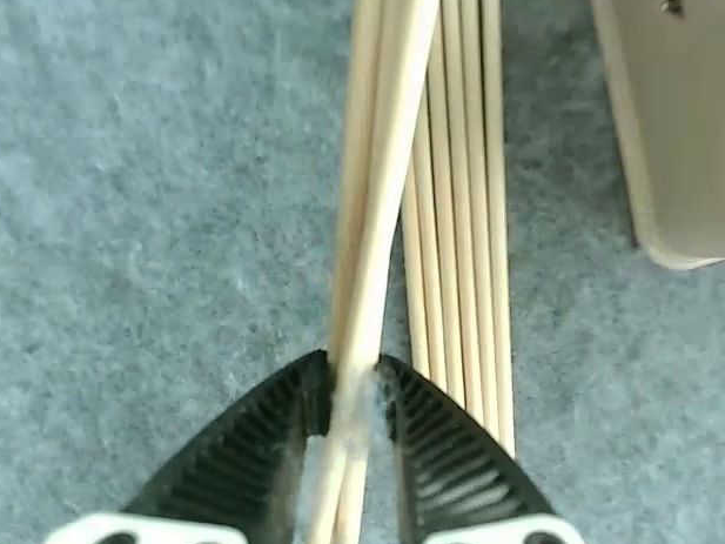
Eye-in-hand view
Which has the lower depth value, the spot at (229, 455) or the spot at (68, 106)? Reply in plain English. The spot at (229, 455) is nearer.
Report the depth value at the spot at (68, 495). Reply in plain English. It's roughly 17.2 centimeters from the lens.
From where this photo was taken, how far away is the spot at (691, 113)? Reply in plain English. Close to 16.0 centimeters.
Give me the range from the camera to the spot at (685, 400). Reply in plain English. I'd say 19.9 centimeters.
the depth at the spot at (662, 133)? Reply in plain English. 17.5 centimeters or so.
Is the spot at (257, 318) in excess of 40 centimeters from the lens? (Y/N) N.
